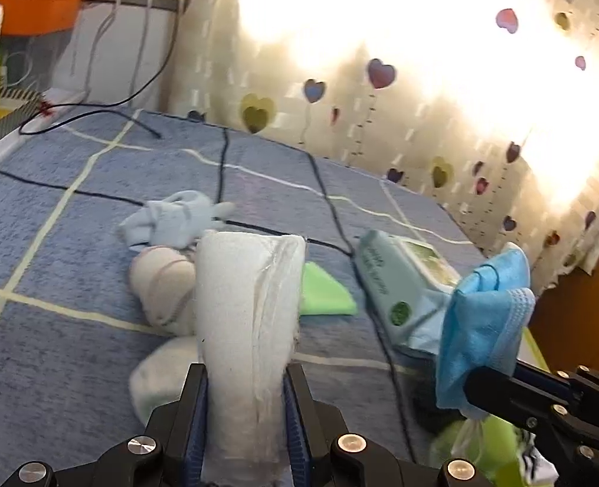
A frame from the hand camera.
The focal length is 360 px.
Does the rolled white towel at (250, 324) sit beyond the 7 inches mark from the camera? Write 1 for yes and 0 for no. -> 0
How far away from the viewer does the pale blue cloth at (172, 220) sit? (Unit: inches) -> The depth is 11.4 inches.
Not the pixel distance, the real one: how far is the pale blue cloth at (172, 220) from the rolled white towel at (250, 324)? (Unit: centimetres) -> Roughly 19.5 centimetres in a straight line.
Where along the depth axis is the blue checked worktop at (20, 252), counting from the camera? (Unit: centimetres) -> It's about 23.5 centimetres away.
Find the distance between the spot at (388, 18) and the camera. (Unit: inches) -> The depth is 24.8 inches.
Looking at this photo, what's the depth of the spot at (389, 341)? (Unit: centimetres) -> Roughly 33.7 centimetres.
